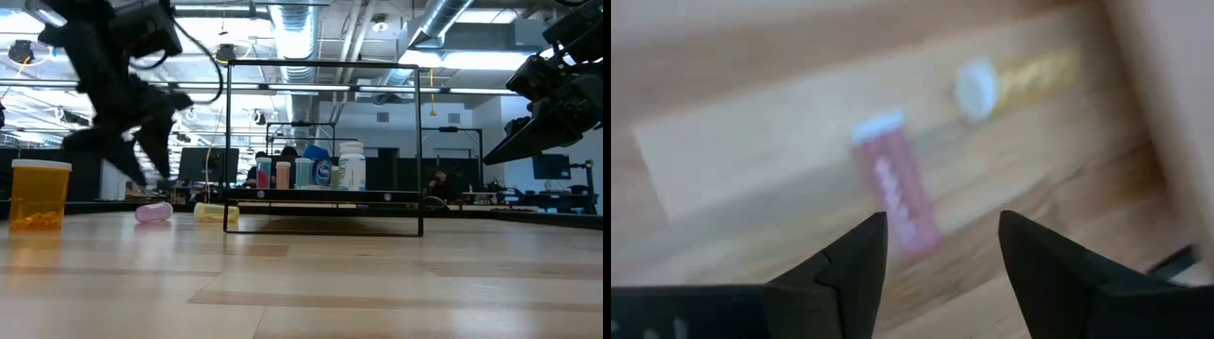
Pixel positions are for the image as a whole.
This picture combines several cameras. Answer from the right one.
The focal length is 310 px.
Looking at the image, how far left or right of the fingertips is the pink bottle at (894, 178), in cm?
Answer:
2.1 centimetres left
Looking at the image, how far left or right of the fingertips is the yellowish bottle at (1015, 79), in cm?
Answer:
4.6 centimetres right
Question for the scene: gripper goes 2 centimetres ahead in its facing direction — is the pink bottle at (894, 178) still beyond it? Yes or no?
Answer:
yes
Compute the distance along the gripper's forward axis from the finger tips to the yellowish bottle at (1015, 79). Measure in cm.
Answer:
8.5 centimetres
